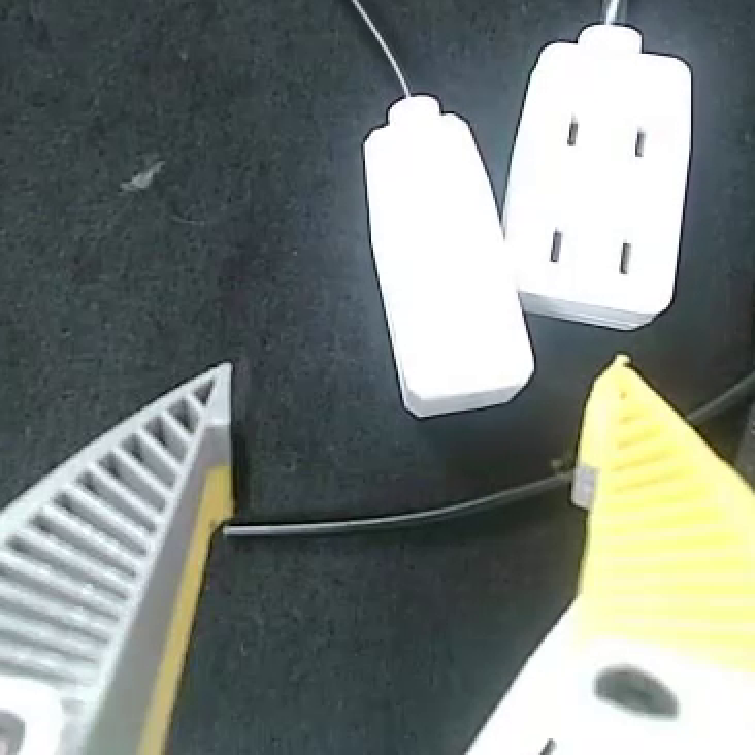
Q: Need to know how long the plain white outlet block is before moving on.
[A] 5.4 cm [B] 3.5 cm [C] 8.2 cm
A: [A]
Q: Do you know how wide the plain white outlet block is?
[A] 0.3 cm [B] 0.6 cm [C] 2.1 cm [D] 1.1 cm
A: [C]
